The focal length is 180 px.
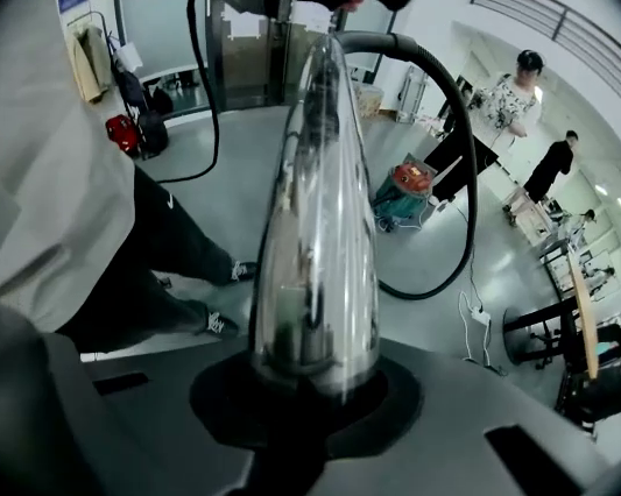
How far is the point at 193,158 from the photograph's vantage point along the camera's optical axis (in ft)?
4.704

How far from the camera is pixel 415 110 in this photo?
2.737 m

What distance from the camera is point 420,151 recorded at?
89.90 inches

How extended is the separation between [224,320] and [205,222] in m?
0.673

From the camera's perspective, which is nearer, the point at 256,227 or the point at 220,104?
the point at 256,227

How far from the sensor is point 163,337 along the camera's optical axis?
28.29 inches

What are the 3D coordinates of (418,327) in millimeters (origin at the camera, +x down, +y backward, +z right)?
(514, -972, 690)

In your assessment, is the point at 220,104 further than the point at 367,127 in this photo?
No

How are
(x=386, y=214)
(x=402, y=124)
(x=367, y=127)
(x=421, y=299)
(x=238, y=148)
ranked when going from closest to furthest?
1. (x=421, y=299)
2. (x=386, y=214)
3. (x=238, y=148)
4. (x=367, y=127)
5. (x=402, y=124)

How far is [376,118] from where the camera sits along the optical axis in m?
2.689

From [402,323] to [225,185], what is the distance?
1642 mm

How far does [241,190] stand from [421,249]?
60.17 inches

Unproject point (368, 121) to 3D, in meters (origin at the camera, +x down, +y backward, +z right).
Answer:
(-2.130, -2.500, 0.986)

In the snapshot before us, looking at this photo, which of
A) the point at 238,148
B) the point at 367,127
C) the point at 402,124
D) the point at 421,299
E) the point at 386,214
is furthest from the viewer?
the point at 402,124

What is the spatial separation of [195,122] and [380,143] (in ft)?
8.279

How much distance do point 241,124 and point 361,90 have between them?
1841 mm

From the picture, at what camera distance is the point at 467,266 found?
1296 mm

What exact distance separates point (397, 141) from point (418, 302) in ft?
8.026

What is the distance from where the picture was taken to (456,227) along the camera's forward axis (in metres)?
1.519

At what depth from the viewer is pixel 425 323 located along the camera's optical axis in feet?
3.256

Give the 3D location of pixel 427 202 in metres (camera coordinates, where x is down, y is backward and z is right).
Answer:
(-0.473, -1.601, 1.211)

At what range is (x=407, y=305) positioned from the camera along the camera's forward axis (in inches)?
40.75

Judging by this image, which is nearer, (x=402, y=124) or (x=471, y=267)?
(x=471, y=267)
